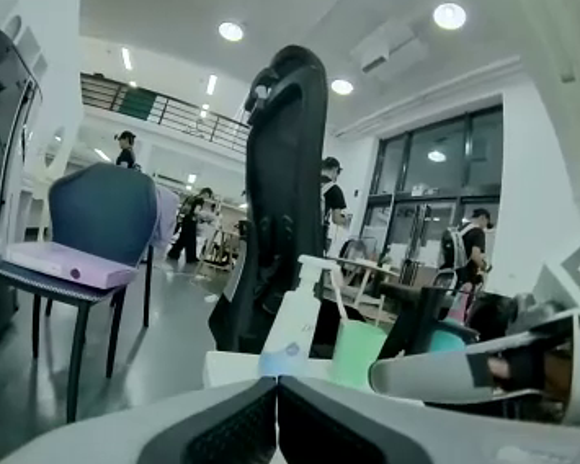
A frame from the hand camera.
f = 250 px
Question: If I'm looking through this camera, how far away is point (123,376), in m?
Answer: 0.741 meters

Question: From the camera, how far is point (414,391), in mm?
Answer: 114 millimeters

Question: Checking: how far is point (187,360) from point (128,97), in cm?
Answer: 599.5 centimeters

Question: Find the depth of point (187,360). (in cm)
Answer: 104.4 centimeters

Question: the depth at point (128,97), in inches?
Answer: 181.6 inches

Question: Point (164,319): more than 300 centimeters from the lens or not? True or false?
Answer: false

